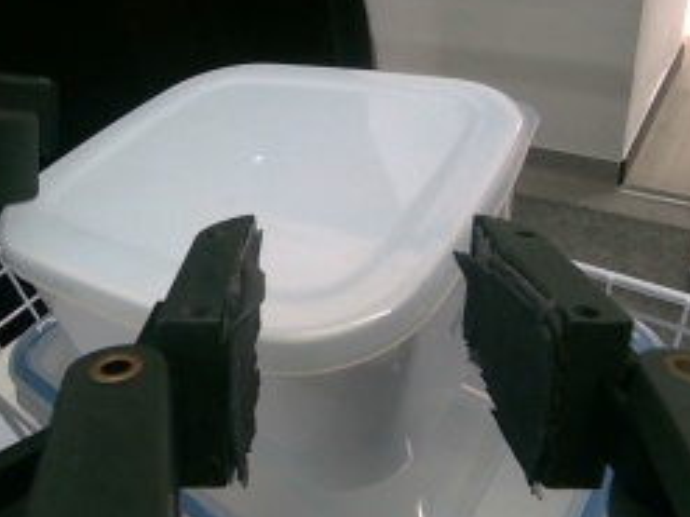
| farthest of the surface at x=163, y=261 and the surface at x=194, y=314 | the surface at x=163, y=261 |
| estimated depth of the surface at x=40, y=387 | 20.7 cm |
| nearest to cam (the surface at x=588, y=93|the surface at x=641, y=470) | the surface at x=641, y=470 |
